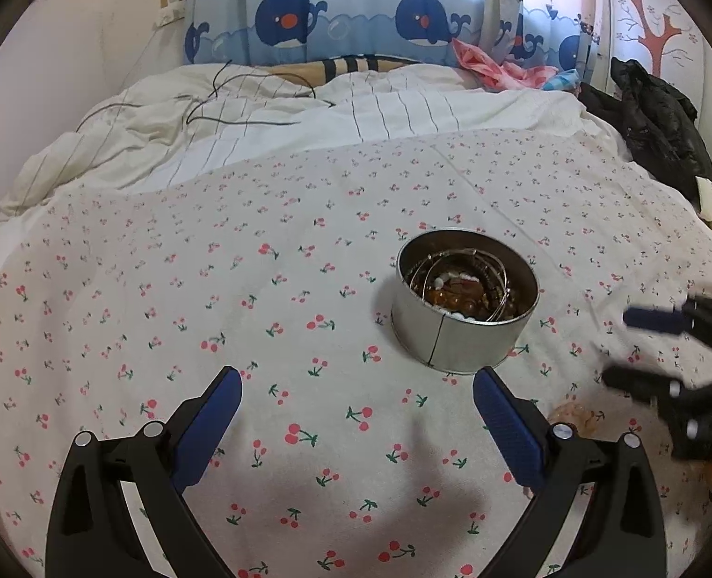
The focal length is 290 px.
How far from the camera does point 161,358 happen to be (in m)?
0.168

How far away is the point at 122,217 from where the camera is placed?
32.0cm

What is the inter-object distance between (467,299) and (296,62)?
0.965 meters

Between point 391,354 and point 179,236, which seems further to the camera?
point 179,236

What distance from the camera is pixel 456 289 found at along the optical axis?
0.200 m

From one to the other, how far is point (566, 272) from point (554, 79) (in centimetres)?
99.6

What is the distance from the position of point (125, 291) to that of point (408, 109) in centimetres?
58.6

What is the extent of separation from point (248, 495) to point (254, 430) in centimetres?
4.1

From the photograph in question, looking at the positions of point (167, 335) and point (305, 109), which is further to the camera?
point (305, 109)

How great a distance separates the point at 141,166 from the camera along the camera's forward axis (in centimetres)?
43.9

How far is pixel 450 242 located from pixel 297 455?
0.598 feet

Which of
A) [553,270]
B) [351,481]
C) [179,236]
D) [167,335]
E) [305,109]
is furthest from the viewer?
[305,109]

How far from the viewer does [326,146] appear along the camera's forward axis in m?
0.448

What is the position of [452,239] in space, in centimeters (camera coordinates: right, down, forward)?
(7.5, -3.8, 21.3)

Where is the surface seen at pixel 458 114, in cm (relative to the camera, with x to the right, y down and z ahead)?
(22.6, -38.5, 52.4)

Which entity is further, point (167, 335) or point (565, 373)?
point (167, 335)

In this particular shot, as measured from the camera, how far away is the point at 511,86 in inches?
24.37

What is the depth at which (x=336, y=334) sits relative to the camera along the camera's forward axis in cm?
19.2

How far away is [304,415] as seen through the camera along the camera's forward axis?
154 mm

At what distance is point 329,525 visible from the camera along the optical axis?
110 millimetres

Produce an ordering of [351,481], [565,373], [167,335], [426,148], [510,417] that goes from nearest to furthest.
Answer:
1. [510,417]
2. [351,481]
3. [565,373]
4. [167,335]
5. [426,148]

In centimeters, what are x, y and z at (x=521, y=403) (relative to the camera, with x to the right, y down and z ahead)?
(5.6, 3.9, 8.0)

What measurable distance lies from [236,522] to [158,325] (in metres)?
0.153
